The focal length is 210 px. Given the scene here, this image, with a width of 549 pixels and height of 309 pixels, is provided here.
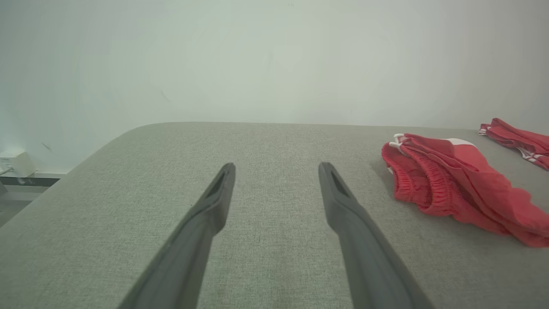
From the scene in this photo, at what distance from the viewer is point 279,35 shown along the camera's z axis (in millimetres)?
557

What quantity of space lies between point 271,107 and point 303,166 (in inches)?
15.06

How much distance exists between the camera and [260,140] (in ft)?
1.305

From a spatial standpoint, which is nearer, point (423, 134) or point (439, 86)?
point (423, 134)

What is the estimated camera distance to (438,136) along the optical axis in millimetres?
445

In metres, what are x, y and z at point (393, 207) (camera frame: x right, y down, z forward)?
(0.149, 0.055, 0.256)

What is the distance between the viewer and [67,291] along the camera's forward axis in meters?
0.167

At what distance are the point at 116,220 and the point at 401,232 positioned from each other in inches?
12.83

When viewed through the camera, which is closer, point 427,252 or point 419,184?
point 427,252

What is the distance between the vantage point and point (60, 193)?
27.7 centimetres

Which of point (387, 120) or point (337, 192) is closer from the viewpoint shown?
point (337, 192)

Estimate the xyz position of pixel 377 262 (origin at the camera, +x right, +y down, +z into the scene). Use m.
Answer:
(0.030, 0.030, 0.061)

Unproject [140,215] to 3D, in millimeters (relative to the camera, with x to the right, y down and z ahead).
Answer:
(-158, 60, 238)

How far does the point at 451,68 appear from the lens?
1.991 feet

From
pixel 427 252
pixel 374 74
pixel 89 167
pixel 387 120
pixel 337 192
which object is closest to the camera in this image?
pixel 337 192

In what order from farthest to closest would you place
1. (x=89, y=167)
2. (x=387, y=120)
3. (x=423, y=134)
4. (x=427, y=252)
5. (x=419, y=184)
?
(x=387, y=120) > (x=423, y=134) > (x=89, y=167) > (x=419, y=184) > (x=427, y=252)

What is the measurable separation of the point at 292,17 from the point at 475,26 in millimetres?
529

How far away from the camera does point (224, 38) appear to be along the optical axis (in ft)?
1.828

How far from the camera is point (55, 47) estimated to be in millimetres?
546

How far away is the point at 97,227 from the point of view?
0.732 ft

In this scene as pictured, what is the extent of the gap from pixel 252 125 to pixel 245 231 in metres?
0.294

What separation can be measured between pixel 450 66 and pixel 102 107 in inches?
43.08

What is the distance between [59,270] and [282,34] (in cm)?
63.1
